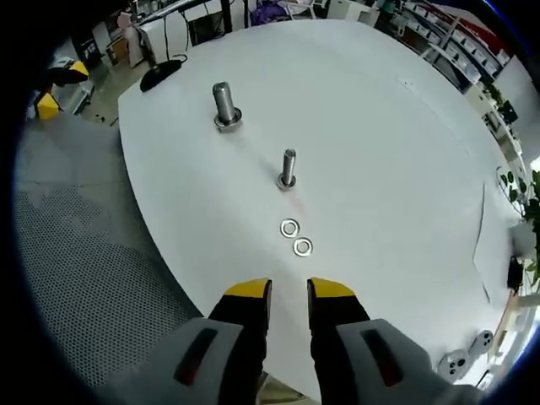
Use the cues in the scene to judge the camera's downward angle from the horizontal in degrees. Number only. 72
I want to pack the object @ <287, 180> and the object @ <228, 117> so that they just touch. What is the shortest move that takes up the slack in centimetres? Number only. 8.4
